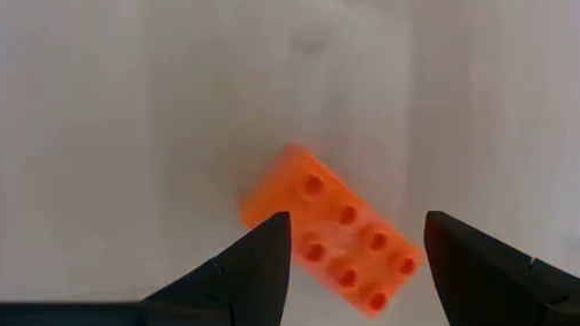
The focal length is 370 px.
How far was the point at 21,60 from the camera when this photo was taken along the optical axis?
0.107 meters

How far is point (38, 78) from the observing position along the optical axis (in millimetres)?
108

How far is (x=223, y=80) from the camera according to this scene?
11.9 centimetres

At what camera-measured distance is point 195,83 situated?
0.118 m

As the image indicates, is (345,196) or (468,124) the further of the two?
(468,124)

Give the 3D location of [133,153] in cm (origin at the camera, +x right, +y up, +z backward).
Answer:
(-4.7, 0.3, -11.7)

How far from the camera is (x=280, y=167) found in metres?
0.124

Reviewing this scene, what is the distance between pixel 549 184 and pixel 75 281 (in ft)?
0.618

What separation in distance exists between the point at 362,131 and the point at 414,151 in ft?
0.076

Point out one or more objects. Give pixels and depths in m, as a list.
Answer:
- orange brick (336, 242): 0.116 m

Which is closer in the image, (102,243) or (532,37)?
(102,243)

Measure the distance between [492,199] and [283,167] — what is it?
0.310ft

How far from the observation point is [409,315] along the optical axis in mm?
153

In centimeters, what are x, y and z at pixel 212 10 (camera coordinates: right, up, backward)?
(-2.3, 4.6, -11.5)

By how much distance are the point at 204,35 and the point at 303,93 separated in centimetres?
3.6

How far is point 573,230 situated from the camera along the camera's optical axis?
0.546 feet

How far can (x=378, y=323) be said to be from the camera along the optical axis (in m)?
0.150
